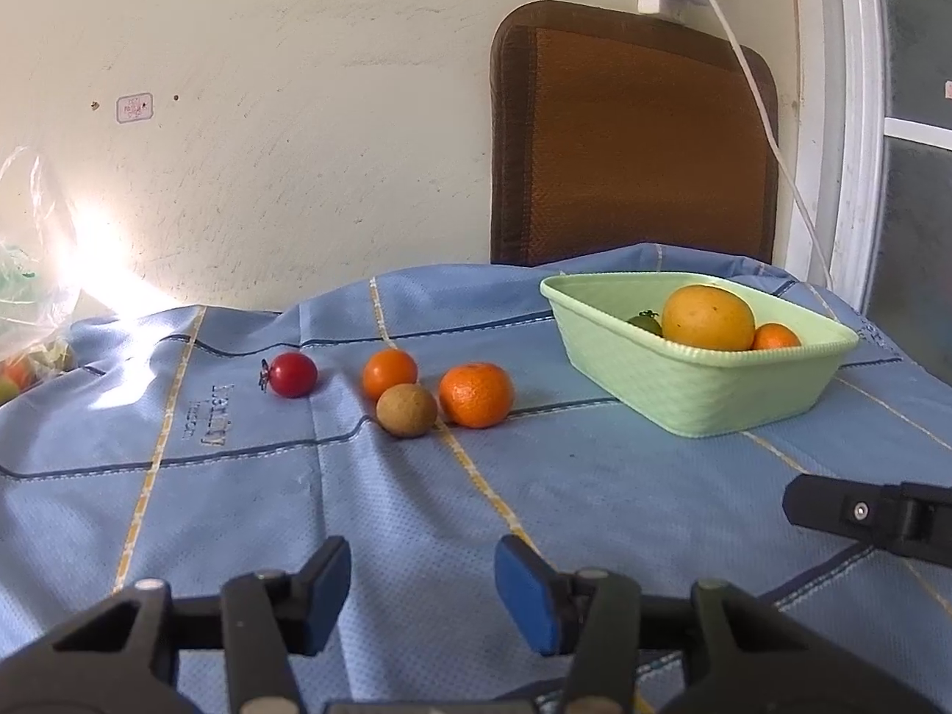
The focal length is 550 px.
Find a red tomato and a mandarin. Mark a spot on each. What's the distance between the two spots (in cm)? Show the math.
Red tomato: pixel (293, 373), depth ≈ 30.8 cm
Mandarin: pixel (477, 395), depth ≈ 26.5 cm
Offset in the image plane ≈ 10.3 cm
Depth offset = 30.8 - 26.5 = 4.3 cm
Distance = sqrt(offset in the image plane^2 + depth offset^2) = sqrt(10.3^2 + 4.3^2) = 11.2 cm
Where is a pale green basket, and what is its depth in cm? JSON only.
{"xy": [698, 401], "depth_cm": 24.7}
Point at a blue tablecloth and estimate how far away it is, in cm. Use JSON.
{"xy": [242, 504], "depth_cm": 22.0}
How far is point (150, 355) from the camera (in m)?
0.360
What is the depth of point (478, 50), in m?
0.410
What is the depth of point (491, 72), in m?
0.404
